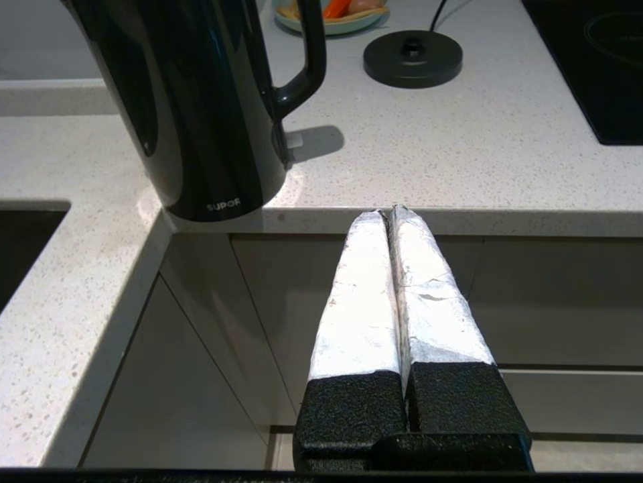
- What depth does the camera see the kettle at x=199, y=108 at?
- Somewhere near 35.1 cm.
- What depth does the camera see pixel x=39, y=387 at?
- Somewhere near 33.5 cm.
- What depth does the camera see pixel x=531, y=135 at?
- Somewhere near 49.8 cm.
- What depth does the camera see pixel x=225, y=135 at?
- Somewhere near 37.5 cm.
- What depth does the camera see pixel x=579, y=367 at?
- Somewhere near 71.6 cm.
